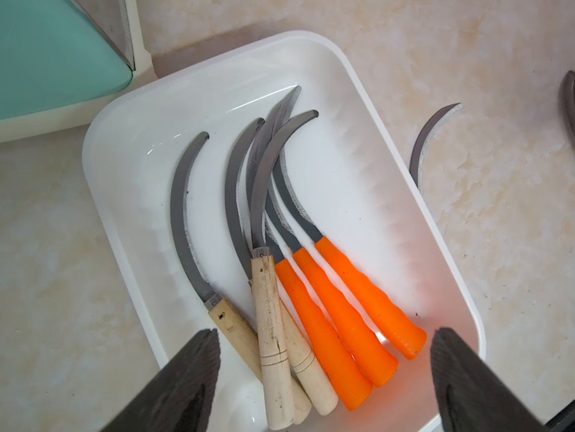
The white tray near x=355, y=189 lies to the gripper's right.
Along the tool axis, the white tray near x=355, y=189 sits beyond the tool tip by 235 millimeters.
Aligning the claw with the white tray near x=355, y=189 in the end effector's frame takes 39 millimeters right and 77 millimeters down.
